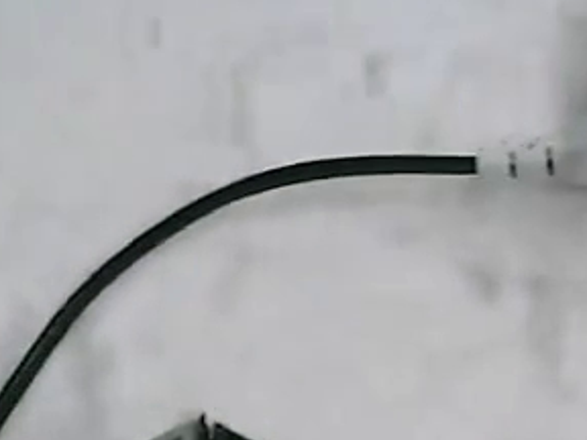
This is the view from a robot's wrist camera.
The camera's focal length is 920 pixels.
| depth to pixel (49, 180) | 190 mm. |
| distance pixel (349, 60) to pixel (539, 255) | 55 mm. |
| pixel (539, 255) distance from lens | 169 mm. |
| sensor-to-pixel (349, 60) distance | 189 mm. |
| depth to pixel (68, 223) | 185 mm. |
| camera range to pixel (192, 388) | 168 mm. |
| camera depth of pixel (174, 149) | 188 mm. |
